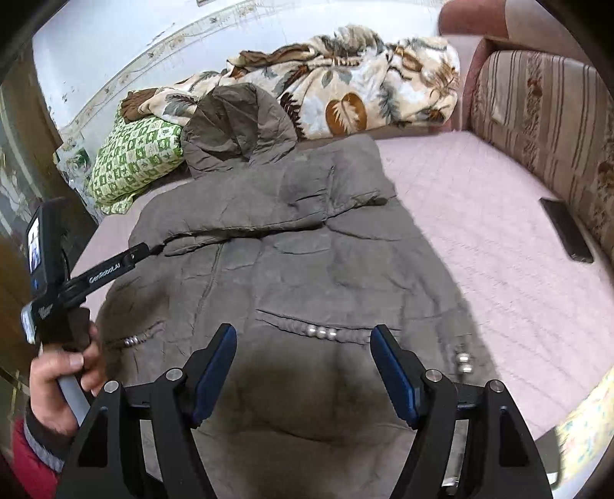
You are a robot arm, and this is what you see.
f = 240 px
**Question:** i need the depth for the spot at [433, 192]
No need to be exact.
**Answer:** Estimated at 34 cm.

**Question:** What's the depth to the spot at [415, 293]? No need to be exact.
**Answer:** Looks like 20 cm.

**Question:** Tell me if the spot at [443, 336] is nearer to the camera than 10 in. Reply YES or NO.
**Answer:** YES

